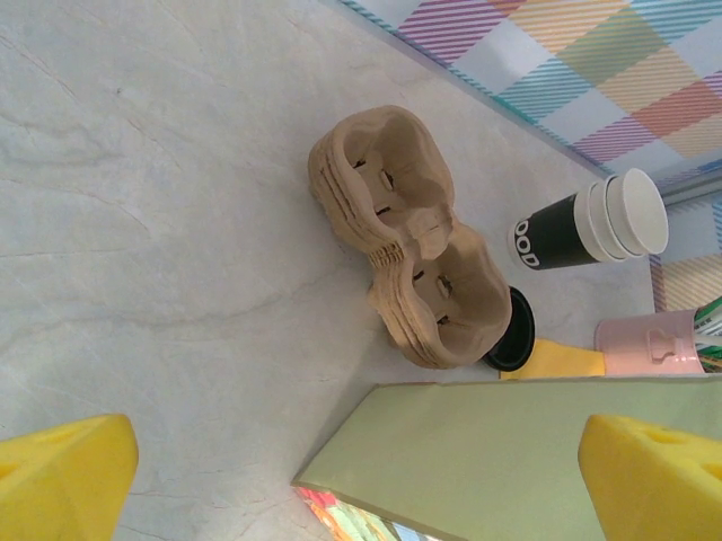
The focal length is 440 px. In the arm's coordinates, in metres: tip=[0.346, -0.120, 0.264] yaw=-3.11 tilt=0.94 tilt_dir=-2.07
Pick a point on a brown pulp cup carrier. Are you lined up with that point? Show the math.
Brown pulp cup carrier: pixel (381, 185)
Where the gripper would land if it went straight down: (141, 422)
Gap right in the picture ~ 0.159 m
Gap up in the picture ~ 0.196 m
Picture right, in the arm's axes = (cos(yaw), sin(yaw)) = (cos(-3.11), sin(-3.11)) = (-1.000, -0.032)
Picture up, in the arm's axes = (-sin(yaw), cos(yaw)) = (0.032, -1.000)
Move = gap right * picture right + gap up * picture up = 0.159 * (-1.000, -0.032) + 0.196 * (0.032, -1.000) = (-0.153, -0.201) m
Target = tip + move = (0.346, -0.120) + (-0.153, -0.201) = (0.193, -0.321) m
Length of the move = sqrt((-0.153)**2 + (-0.201)**2) = 0.253 m
Lined up (within 0.02 m)? 0.253 >= 0.02, so no
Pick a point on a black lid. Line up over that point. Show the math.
Black lid: pixel (510, 354)
Where the gripper would land if it went straight down: (141, 422)
Gap right in the picture ~ 0.344 m
Gap up in the picture ~ 0.064 m
Picture right, in the arm's axes = (cos(yaw), sin(yaw)) = (cos(-3.11), sin(-3.11)) = (-1.000, -0.032)
Picture up, in the arm's axes = (-sin(yaw), cos(yaw)) = (0.032, -1.000)
Move = gap right * picture right + gap up * picture up = 0.344 * (-1.000, -0.032) + 0.064 * (0.032, -1.000) = (-0.342, -0.075) m
Target = tip + move = (0.346, -0.120) + (-0.342, -0.075) = (0.004, -0.195) m
Length of the move = sqrt((-0.342)**2 + (-0.075)**2) = 0.350 m
Lined up to begin with (within 0.02 m)? 0.350 >= 0.02, so no
